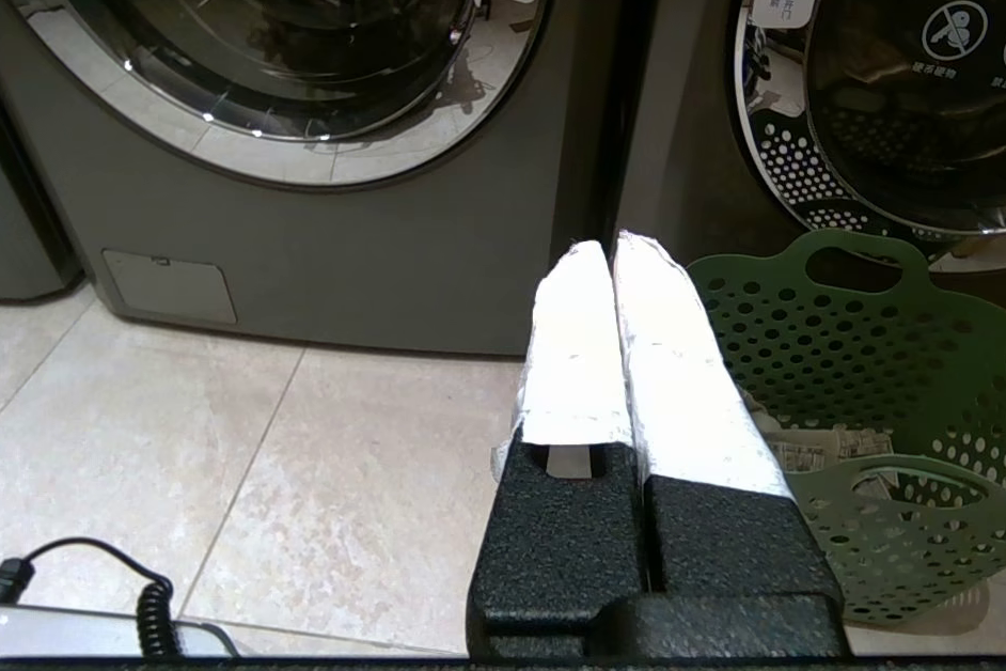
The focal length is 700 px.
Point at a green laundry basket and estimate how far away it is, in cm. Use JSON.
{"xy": [909, 362], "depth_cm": 83.3}
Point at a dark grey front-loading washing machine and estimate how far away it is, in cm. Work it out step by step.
Pixel: (301, 74)
Edges: (19, 127), (603, 127)
Size in pixels = 603 - 19 = 584 px
True size: about 67.1 cm
Distance = focal length * true size / size in pixels = 700 * 67.1 / 584 = 80.4 cm
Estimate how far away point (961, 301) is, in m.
0.762
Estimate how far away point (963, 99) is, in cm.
67.8
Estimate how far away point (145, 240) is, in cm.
88.9
